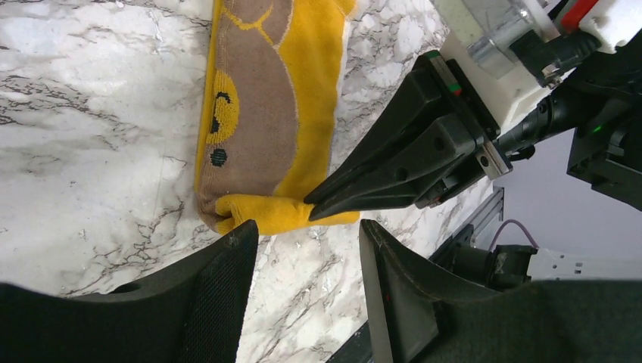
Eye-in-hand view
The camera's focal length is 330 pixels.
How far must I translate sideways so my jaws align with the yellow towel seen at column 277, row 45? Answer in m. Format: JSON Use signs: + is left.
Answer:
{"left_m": 0.026}
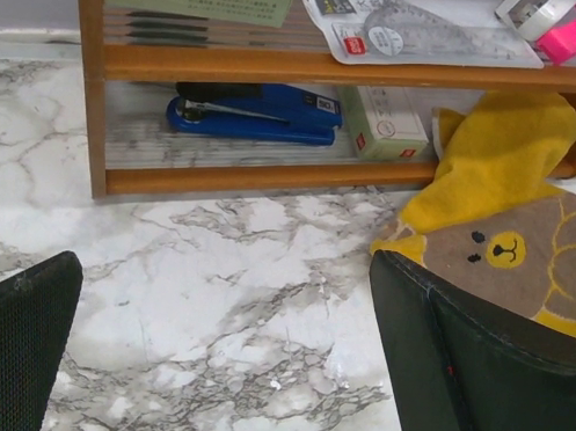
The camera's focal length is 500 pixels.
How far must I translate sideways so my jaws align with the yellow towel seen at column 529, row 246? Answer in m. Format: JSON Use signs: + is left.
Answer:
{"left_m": -0.248}
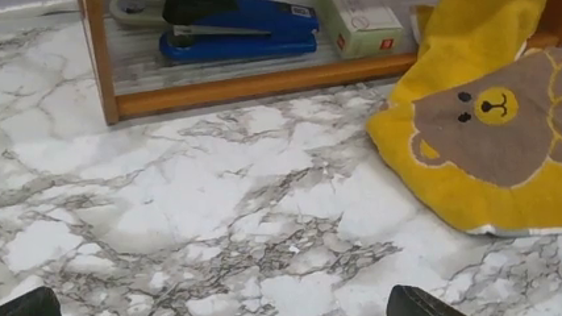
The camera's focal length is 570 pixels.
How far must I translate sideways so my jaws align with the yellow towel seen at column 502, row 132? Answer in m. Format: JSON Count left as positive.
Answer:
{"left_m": -0.239}
